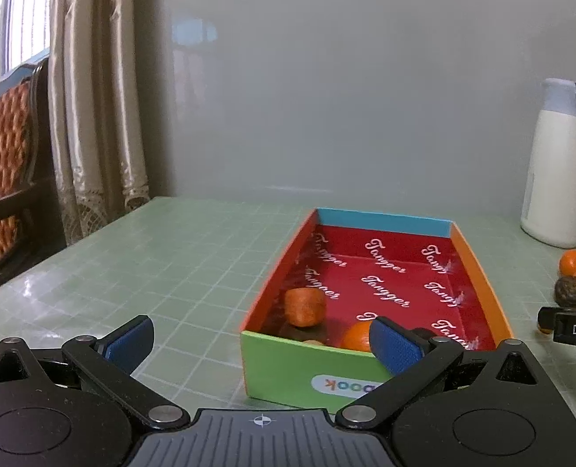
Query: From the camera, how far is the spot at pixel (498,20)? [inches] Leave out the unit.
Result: 15.4
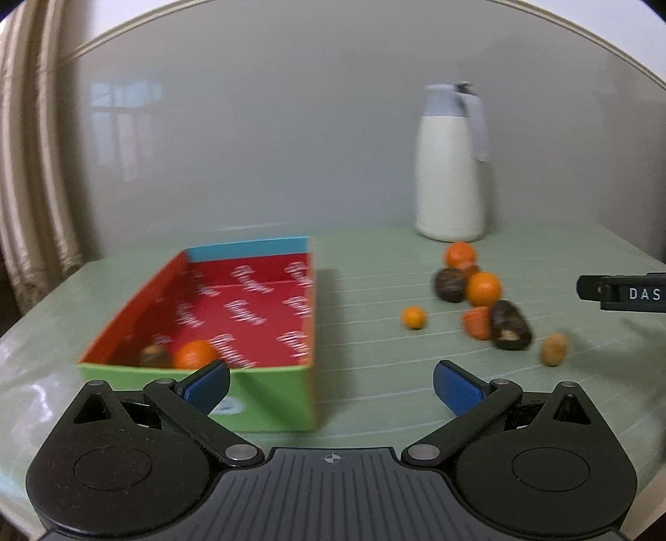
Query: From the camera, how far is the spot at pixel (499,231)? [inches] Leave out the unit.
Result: 20.7
